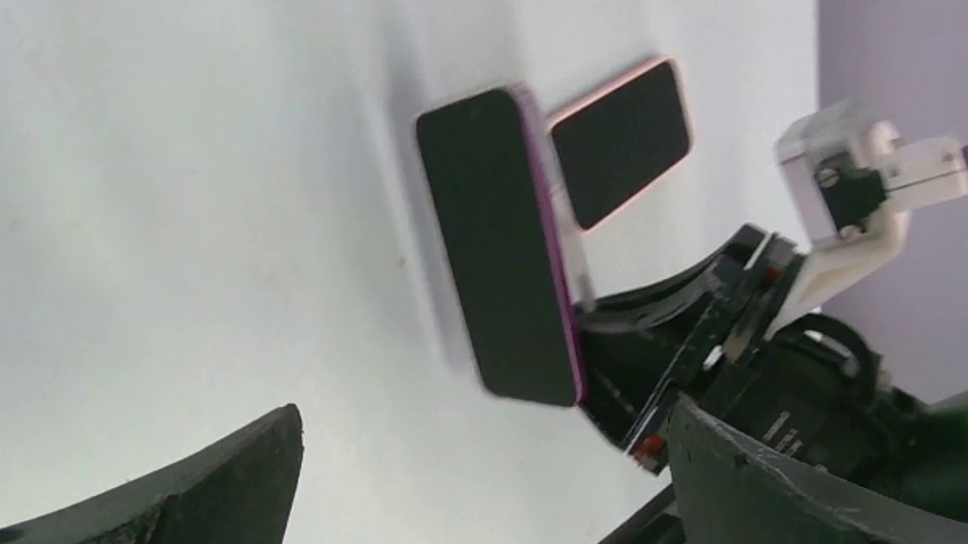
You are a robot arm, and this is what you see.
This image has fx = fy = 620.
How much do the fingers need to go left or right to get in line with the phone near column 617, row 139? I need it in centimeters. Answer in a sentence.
The side offset from the fingertips to the phone near column 617, row 139 works out to 8.7 cm to the right.
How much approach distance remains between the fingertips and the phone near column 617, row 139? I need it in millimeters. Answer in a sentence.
The remaining forward travel before the fingers are even with the phone near column 617, row 139 is 284 mm.
